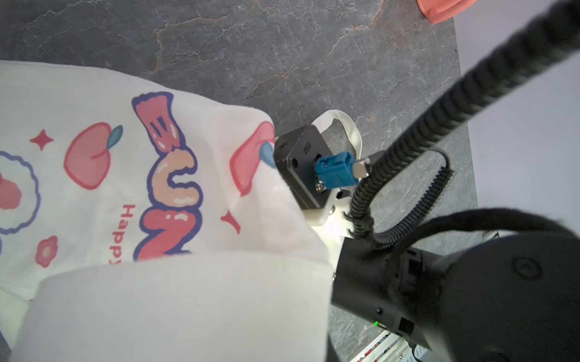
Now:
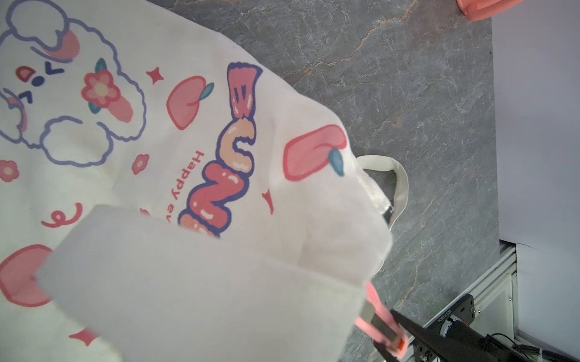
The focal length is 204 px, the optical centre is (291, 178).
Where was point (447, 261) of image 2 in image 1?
[429, 243]
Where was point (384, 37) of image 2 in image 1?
[353, 42]
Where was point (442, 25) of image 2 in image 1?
[407, 28]
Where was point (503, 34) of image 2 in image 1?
[465, 33]
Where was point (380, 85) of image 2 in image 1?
[352, 84]
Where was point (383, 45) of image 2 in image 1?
[352, 49]
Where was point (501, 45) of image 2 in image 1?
[464, 43]
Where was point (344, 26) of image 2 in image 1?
[315, 34]
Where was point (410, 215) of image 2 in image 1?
[390, 201]
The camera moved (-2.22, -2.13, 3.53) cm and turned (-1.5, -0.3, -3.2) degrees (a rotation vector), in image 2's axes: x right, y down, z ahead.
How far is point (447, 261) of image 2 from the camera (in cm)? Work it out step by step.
Same point in image 1: (429, 243)
Lens distortion: small
Without the rotation = (429, 243) rotated by (1.5, 0.3, 3.2) degrees = (426, 245)
Shift in x = 426 − 447 = -21 px
Pixels from centre = 426 − 291 = 135 px
Depth = (focal length × move right − pixels from centre × move ahead) ÷ shift = (204 × (-2.22) − 135 × 3.53) ÷ (-21) = (-452.88 − 476.55) ÷ (-21) = -929.43 ÷ (-21) = 44.3 cm
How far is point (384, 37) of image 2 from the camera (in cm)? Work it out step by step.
Same point in image 1: (353, 42)
Lens distortion: small, but non-square pixels can throw off triangulation
Estimated depth ≈ 32.3 cm
